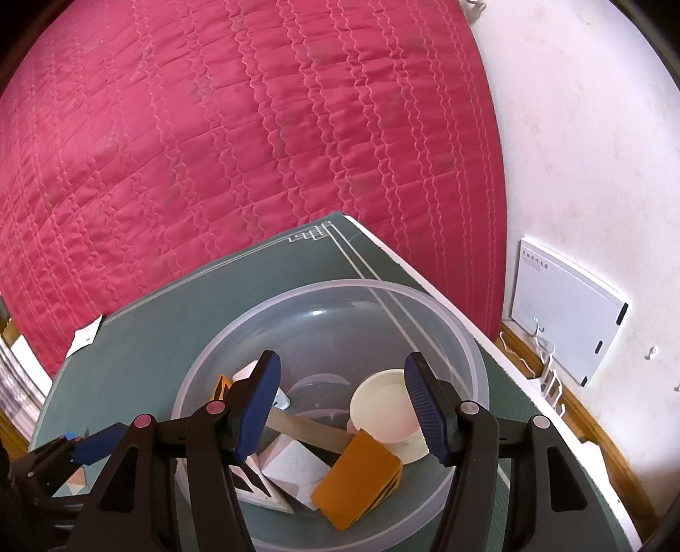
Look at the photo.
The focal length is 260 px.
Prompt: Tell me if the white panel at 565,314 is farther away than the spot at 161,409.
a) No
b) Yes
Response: b

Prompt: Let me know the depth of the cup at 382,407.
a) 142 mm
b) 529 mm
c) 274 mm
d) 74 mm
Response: a

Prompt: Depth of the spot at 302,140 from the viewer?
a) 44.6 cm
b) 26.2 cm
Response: a

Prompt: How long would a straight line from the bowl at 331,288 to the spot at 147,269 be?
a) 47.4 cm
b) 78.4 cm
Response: a

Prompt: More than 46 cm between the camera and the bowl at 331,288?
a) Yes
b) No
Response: b

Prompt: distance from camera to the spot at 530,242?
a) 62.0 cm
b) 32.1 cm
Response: a

